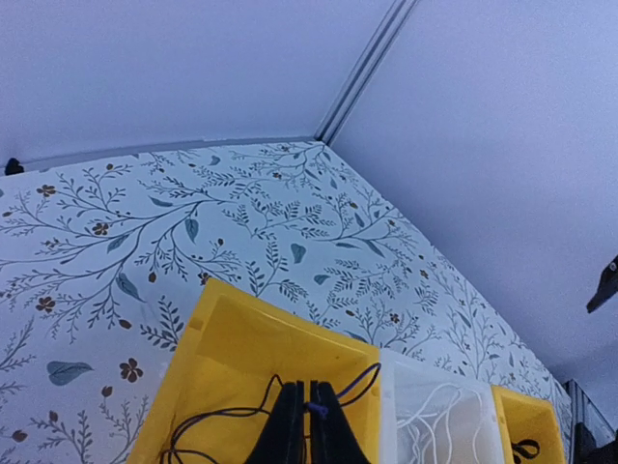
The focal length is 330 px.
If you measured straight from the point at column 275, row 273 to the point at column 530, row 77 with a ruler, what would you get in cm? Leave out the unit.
50.9
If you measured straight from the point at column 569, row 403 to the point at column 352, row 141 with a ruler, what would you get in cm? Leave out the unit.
66.8
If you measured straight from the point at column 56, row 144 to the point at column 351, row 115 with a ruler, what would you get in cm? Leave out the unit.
53.8
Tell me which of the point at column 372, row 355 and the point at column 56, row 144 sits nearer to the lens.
point at column 372, row 355
